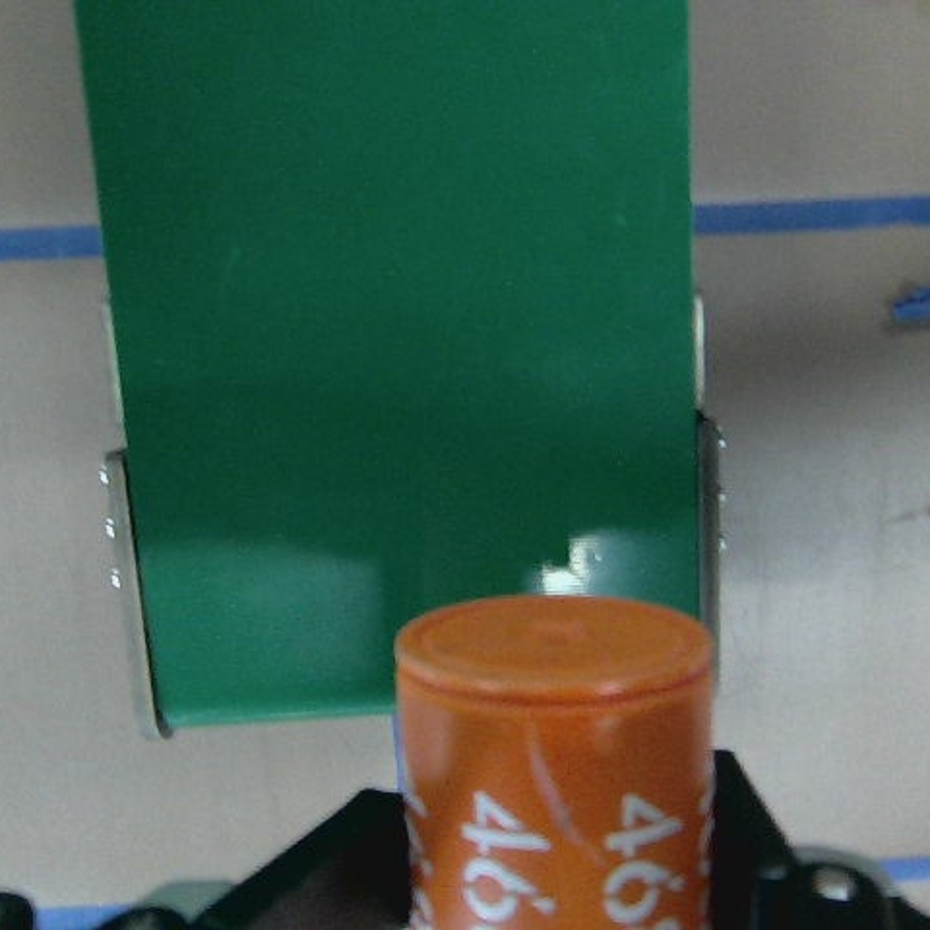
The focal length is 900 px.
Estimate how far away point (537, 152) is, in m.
0.22
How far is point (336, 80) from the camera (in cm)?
21.2
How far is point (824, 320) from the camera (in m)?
0.30
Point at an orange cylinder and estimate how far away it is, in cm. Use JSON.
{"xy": [555, 715], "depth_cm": 12.0}
